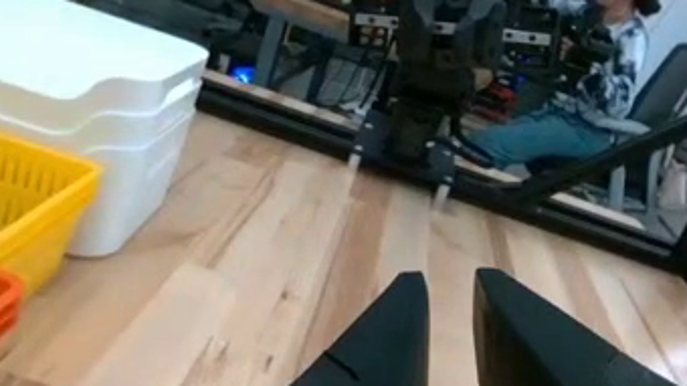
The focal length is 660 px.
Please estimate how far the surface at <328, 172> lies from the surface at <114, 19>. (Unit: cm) I get 28.7 cm.
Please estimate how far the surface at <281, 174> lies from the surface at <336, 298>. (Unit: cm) I get 21.9 cm.
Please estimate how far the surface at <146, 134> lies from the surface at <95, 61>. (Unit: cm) I get 10.2 cm.
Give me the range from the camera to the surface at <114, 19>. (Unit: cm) Roughly 49.1 cm.
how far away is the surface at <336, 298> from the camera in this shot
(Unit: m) About 0.480 m from the camera.
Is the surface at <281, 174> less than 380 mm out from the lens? no
